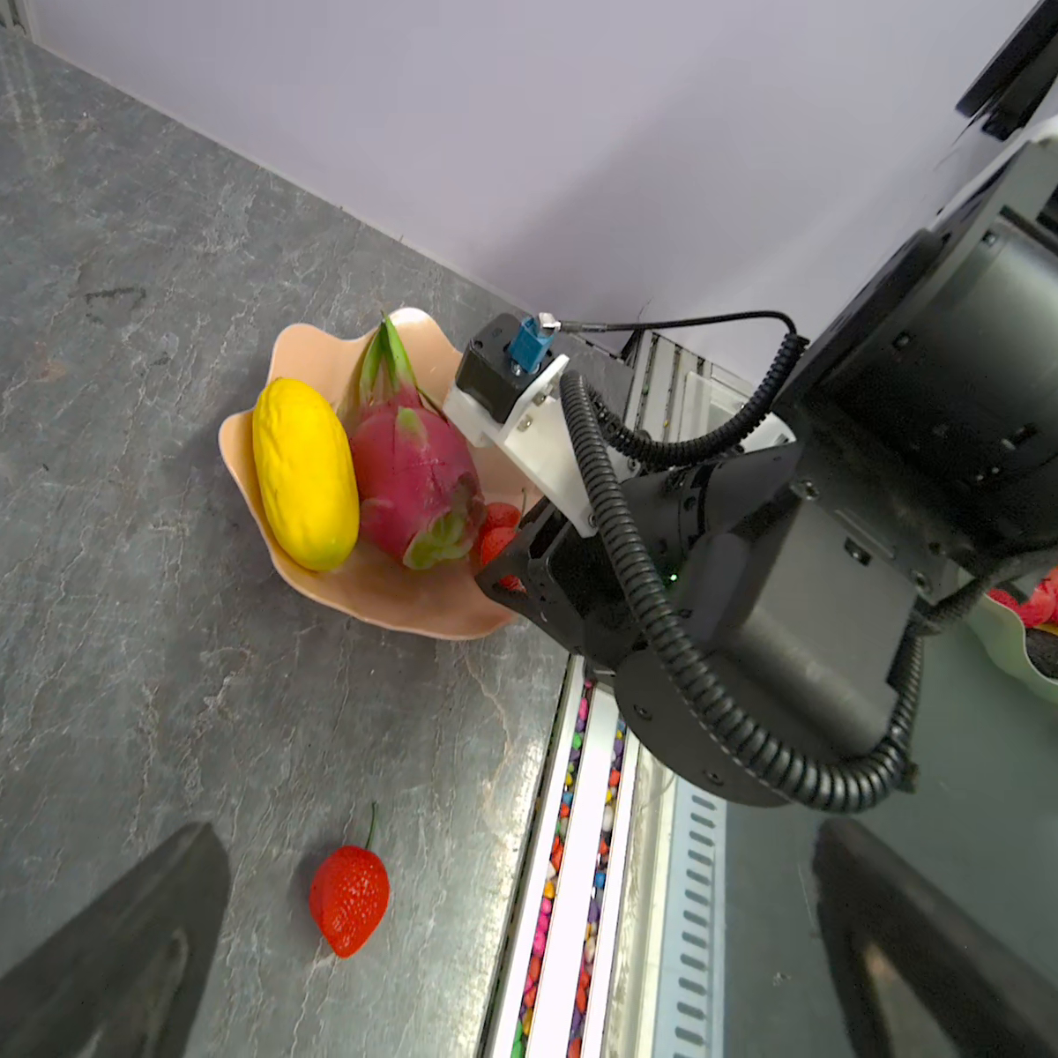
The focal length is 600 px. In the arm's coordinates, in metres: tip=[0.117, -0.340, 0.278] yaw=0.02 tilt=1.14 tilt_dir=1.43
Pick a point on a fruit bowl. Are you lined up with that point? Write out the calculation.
Fruit bowl: pixel (435, 604)
Going straight down, the gripper lands at: (335, 957)
Gap right in the image ~ 0.034 m
Gap up in the image ~ 0.172 m
Image right, in the arm's axes = (cos(yaw), sin(yaw)) = (cos(0.02), sin(0.02)) = (1.000, 0.020)
Image up, in the arm's axes = (-sin(yaw), cos(yaw)) = (-0.020, 1.000)
Move = gap right * image right + gap up * image up = 0.034 * (1.000, 0.020) + 0.172 * (-0.020, 1.000) = (0.031, 0.173) m
Target = tip + move = (0.117, -0.340) + (0.031, 0.173) = (0.148, -0.167) m
Distance to move = sqrt(0.031**2 + 0.173**2) = 0.176 m
Lined up (within 0.02 m)? 0.176 >= 0.02, so no
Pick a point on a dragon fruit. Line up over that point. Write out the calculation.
Dragon fruit: pixel (418, 482)
Going straight down, the gripper lands at: (335, 957)
Gap right in the image ~ 0.008 m
Gap up in the image ~ 0.213 m
Image right, in the arm's axes = (cos(yaw), sin(yaw)) = (cos(0.02), sin(0.02)) = (1.000, 0.020)
Image up, in the arm's axes = (-sin(yaw), cos(yaw)) = (-0.020, 1.000)
Move = gap right * image right + gap up * image up = 0.008 * (1.000, 0.020) + 0.213 * (-0.020, 1.000) = (0.004, 0.213) m
Target = tip + move = (0.117, -0.340) + (0.004, 0.213) = (0.121, -0.127) m
Distance to move = sqrt(0.004**2 + 0.213**2) = 0.213 m
Already lined up (within 0.02 m)? 0.213 >= 0.02, so no
